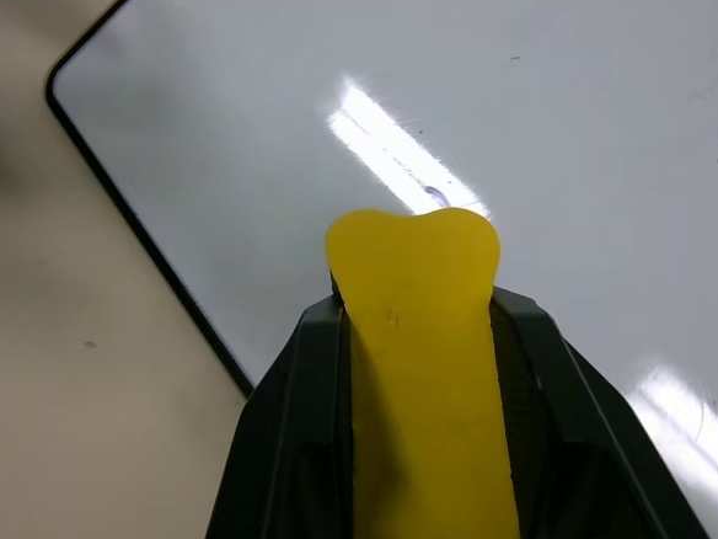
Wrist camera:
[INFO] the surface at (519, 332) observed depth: 8 centimetres.
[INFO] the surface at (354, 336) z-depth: 9 centimetres.
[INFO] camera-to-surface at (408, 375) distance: 8 centimetres.
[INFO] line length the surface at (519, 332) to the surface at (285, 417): 4 centimetres.
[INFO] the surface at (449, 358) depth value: 9 centimetres.
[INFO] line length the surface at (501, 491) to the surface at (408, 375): 2 centimetres.
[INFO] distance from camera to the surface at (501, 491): 8 centimetres.
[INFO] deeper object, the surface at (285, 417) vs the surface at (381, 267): The surface at (381, 267).
